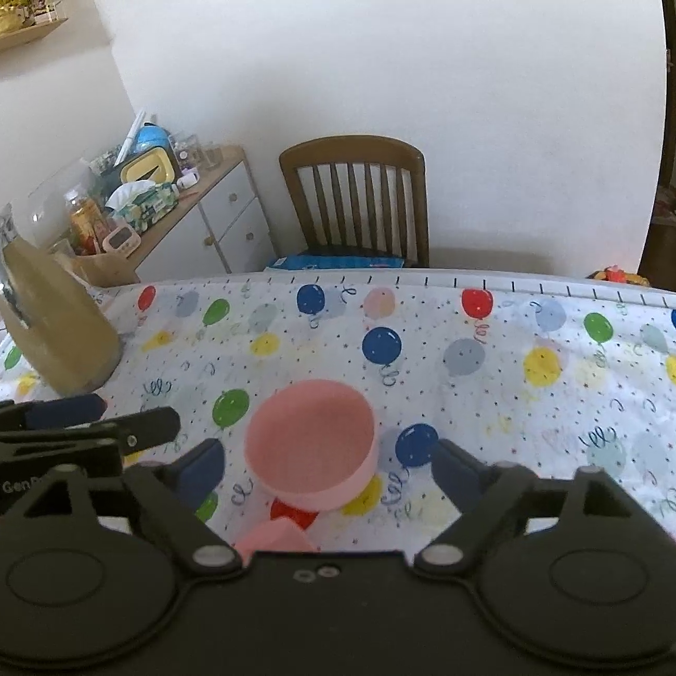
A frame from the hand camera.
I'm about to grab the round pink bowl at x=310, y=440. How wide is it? 4.2 inches
